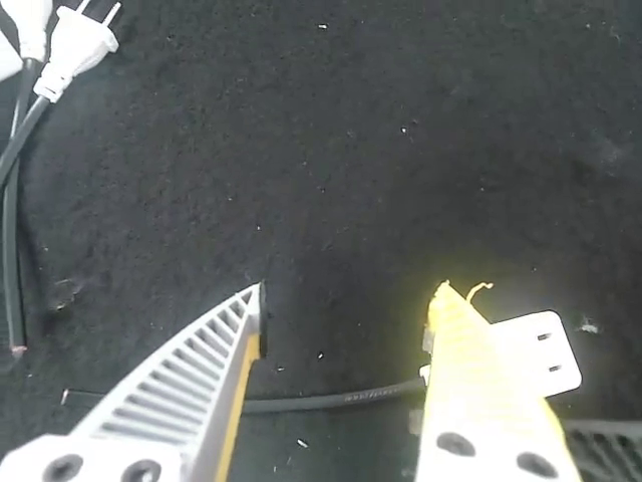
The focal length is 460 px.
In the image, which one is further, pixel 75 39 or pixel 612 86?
pixel 612 86

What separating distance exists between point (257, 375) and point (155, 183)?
0.295ft

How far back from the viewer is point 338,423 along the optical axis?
0.175 metres

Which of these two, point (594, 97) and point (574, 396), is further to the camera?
point (594, 97)

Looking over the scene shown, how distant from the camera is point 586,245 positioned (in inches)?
8.21

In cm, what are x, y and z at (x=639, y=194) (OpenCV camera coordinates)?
(15.9, -2.0, 22.0)

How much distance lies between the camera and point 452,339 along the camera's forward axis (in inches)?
3.73

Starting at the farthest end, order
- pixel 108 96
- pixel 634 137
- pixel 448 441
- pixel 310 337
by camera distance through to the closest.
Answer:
pixel 634 137 → pixel 108 96 → pixel 310 337 → pixel 448 441

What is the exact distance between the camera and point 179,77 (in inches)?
8.29

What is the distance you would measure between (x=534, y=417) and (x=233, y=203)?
144mm

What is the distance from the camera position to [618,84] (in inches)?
9.34

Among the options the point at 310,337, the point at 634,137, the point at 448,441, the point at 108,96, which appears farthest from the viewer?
the point at 634,137

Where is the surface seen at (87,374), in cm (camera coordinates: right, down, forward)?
(-8.2, 5.2, 17.0)

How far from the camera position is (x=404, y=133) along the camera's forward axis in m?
0.214

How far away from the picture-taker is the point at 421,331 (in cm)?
18.9

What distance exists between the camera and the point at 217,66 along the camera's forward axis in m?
0.214

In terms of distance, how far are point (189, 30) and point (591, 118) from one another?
0.203 metres

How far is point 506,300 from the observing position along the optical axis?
0.197 meters

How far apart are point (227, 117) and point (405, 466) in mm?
162

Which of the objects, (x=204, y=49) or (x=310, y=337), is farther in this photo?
(x=204, y=49)

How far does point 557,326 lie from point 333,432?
0.098m

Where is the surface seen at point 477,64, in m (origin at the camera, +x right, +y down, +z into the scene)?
(0.085, -0.086, 0.231)

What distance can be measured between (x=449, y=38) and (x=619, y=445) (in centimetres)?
20.0
